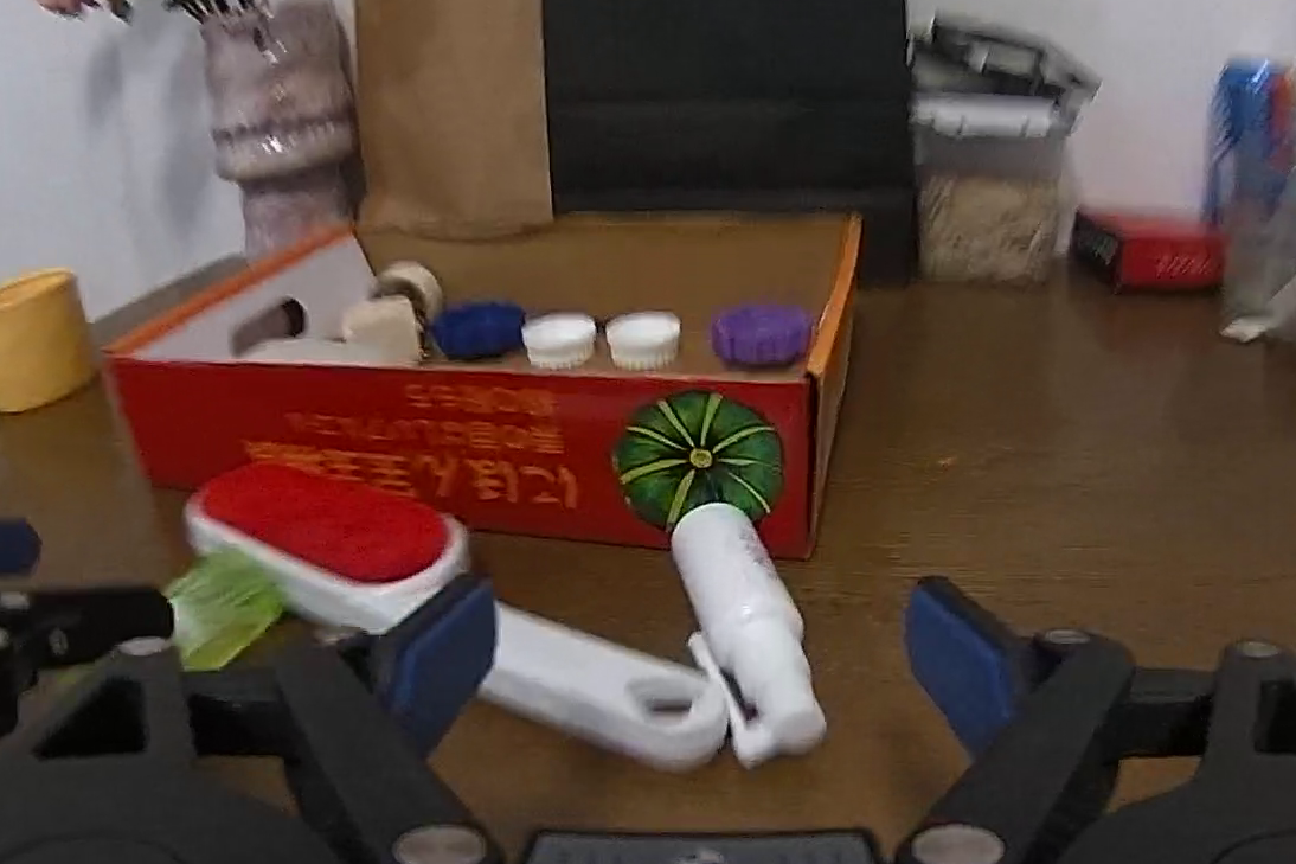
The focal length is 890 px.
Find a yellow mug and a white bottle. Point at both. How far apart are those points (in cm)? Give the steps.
Yellow mug: pixel (26, 332), depth ≈ 46.6 cm
White bottle: pixel (744, 610), depth ≈ 24.8 cm
Difference across the image ≈ 47.9 cm
Depth difference = 46.6 − 24.8 = 21.8 cm
Straight-line distance = √(difference across the image² + depth difference²) = √(47.9² + 21.8²) = 52.6 cm
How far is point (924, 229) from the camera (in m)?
0.591
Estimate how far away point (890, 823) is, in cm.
20.2
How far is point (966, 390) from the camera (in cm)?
43.3
